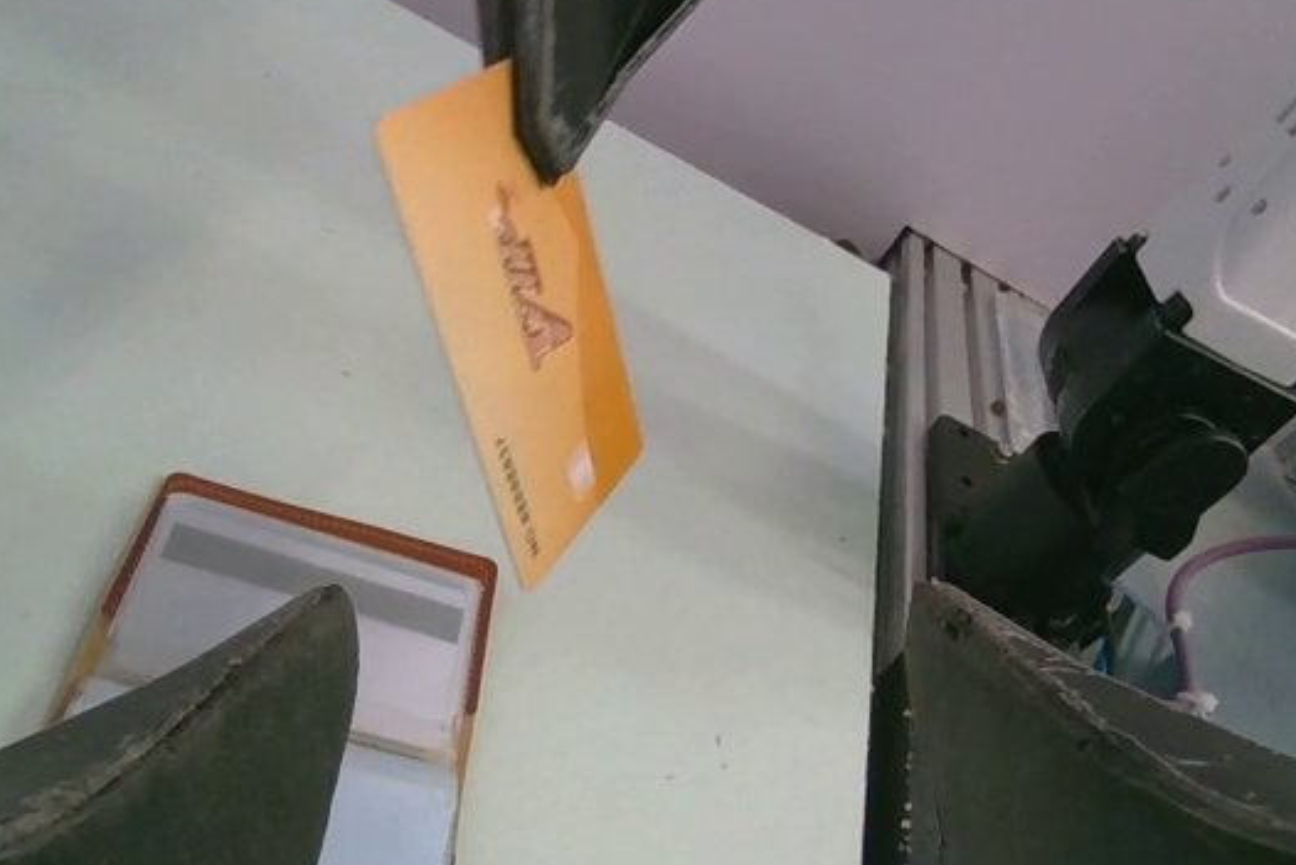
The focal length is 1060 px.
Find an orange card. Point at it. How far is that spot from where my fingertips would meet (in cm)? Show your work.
Where the fingertips would meet: at (630, 606), depth ≈ 14.9 cm
Orange card: at (494, 227), depth ≈ 18.0 cm
Forward = object depth - fingertip depth = 18.0 - 14.9 = 3.1 cm
Right of the fingertips ≈ -2.3 cm
Down from the fingertips ≈ -6.0 cm
Total distance = √(forward² + right² + down²) = √(3.1² + (-2.3)² + (-6.0)²) = 7.1 cm
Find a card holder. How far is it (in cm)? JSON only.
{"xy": [232, 550], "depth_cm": 30.0}
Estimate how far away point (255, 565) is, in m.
0.300
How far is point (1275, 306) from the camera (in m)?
0.342
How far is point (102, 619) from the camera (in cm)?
27.4
